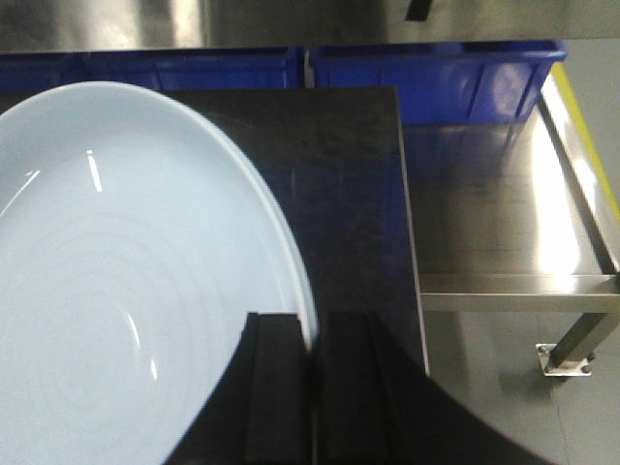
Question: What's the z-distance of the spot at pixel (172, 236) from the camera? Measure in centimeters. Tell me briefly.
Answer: Close to 16.2 cm.

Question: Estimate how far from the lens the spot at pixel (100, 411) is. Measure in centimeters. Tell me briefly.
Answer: Approximately 15.7 cm.

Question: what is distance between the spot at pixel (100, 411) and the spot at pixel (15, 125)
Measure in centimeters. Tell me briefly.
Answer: It's about 9.9 cm.

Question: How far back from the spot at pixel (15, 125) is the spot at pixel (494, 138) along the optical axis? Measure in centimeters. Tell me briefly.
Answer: 88.5 cm, approximately.

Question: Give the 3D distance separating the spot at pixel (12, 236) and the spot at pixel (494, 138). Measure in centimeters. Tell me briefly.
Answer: 102.5 cm

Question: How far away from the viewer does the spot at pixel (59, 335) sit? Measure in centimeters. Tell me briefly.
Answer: The spot at pixel (59, 335) sits about 16.7 cm away.

